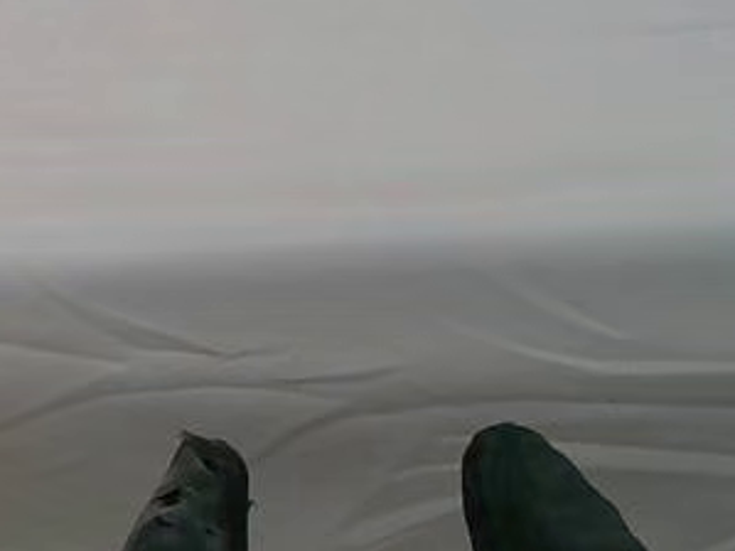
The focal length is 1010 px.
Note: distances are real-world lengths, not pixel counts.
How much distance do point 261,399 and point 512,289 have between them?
0.076m

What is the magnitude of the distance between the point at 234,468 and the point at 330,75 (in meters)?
0.233

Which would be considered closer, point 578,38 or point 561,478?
point 561,478

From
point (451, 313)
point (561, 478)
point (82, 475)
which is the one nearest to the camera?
point (561, 478)

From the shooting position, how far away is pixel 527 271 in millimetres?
266

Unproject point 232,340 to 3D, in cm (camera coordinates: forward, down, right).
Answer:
(27.7, 1.8, -3.7)

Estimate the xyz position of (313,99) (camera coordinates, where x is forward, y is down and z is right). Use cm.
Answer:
(31.0, -5.2, -1.7)

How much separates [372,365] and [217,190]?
0.067 m

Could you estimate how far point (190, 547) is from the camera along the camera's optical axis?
77 mm

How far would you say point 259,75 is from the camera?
0.322 m

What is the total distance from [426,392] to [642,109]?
0.097 meters

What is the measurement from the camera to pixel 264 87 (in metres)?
0.317

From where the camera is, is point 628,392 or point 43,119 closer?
point 628,392

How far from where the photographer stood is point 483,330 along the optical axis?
10.64 inches

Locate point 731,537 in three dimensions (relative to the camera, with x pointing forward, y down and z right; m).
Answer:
(0.307, 0.078, 0.107)

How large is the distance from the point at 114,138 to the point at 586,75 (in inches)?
5.49

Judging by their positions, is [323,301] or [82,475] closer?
[323,301]

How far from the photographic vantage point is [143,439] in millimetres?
296

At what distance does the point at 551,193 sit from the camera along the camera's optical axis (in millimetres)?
275

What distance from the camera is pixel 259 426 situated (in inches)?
11.40

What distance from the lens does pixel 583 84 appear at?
0.986 ft

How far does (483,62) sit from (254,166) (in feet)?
0.246

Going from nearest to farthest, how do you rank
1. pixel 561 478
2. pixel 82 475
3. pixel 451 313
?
pixel 561 478 < pixel 451 313 < pixel 82 475
